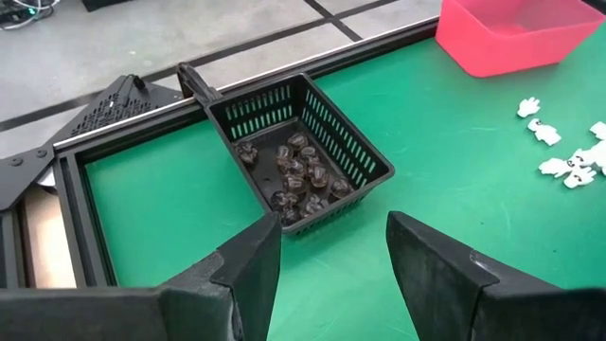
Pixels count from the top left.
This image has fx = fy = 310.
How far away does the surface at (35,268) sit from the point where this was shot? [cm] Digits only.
26.6
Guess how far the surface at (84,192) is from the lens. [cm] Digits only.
28.9
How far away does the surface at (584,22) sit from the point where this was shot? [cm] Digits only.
39.3
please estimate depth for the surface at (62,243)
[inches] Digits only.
10.9
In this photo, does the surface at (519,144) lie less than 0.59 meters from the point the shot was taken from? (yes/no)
yes
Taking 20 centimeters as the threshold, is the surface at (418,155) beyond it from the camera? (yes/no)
yes
